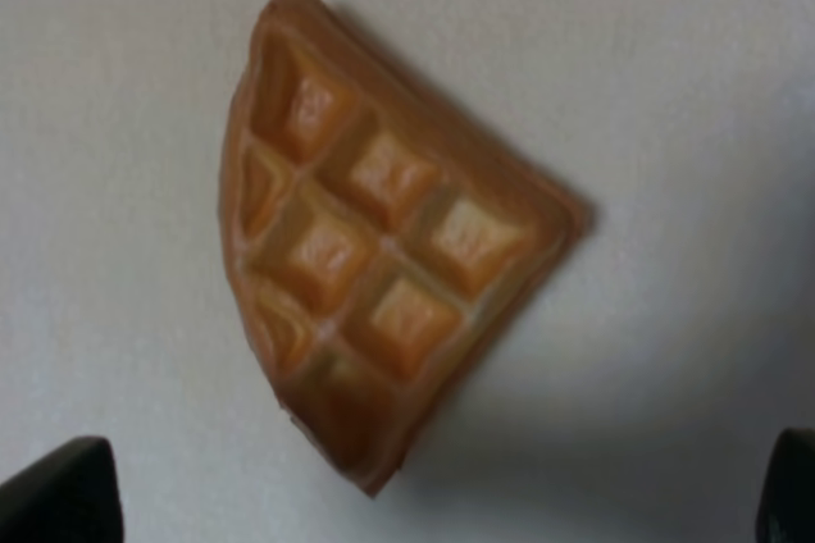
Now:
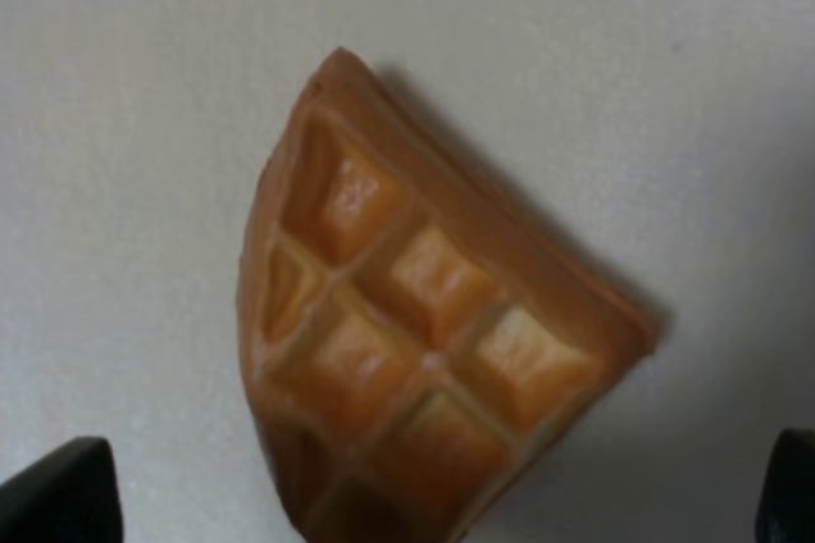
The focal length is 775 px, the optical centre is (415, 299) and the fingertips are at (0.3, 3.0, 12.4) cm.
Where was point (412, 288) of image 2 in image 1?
[370, 190]
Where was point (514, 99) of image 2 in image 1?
[451, 27]
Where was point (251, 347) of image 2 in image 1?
[232, 240]
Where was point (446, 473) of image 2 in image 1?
[411, 345]
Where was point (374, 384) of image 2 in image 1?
[343, 274]
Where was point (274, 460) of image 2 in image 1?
[255, 334]
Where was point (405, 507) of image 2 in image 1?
[378, 376]
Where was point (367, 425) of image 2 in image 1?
[337, 305]
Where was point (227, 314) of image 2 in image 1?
[212, 224]
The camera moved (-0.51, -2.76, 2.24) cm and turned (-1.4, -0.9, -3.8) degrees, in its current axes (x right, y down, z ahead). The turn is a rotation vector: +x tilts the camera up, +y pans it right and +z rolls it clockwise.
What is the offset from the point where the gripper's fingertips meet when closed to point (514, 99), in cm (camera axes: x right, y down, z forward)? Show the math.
Match in image 1: (451, 27)
Lens distortion: small
Corrected for the turn = (451, 27) rotated by (1.4, 0.9, 3.8) degrees = (482, 9)
Parallax in y = 9 - 99 = -90 px
Pixels from centre = 9 - 299 = -290 px
Depth = (focal length * move down - pixels from centre * move ahead) / parallax = (775 * (-2.76) - (-290) * 2.24) / (-90) = (-2139 - (-649.6)) / (-90) = -1489.4 / (-90) = 16.5 cm
Right of the camera = (x - centre x) * depth / focal length = (514 - 415) * 16.5 / 775 = 2.1 cm
Down from the camera = (y - centre y) * depth / focal length = (99 - 299) * 16.5 / 775 = -4.3 cm
Offset = (right, down, depth) - fingertips = (2.1, -4.3, 16.5) - (0.3, 3.0, 12.4) = (1.8, -7.3, 4.1) cm
Between the fingers? no
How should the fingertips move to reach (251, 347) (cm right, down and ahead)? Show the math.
Match in image 1: (232, 240)
Lens distortion: small
Corrected for the turn = (232, 240) rotated by (1.4, 0.9, 3.8) degrees = (249, 210)
Parallax in y = 210 - 347 = -137 px
Pixels from centre = 210 - 299 = -89 px
Depth = (focal length * move down - pixels from centre * move ahead) / parallax = (775 * (-2.76) - (-89) * 2.24) / (-137) = (-2139 - (-199.36)) / (-137) = -1939.64 / (-137) = 14.2 cm
Right of the camera = (x - centre x) * depth / focal length = (251 - 415) * 14.2 / 775 = -3.0 cm
Down from the camera = (y - centre y) * depth / focal length = (347 - 299) * 14.2 / 775 = 0.9 cm
Offset = (right, down, depth) - fingertips = (-3.0, 0.9, 14.2) - (0.3, 3.0, 12.4) = (-3.3, -2.1, 1.8) cm
Between the fingers? no
